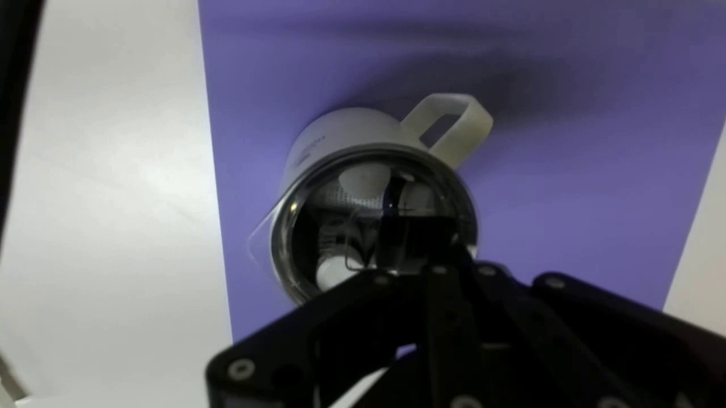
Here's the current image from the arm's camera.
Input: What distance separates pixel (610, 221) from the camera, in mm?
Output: approximately 292 mm
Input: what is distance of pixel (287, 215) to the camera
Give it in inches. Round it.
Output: approximately 6 in
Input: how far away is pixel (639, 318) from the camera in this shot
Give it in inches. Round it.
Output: approximately 4 in
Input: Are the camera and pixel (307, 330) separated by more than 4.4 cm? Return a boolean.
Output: true
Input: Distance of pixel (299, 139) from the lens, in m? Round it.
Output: approximately 0.23 m
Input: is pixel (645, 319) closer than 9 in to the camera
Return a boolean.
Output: true
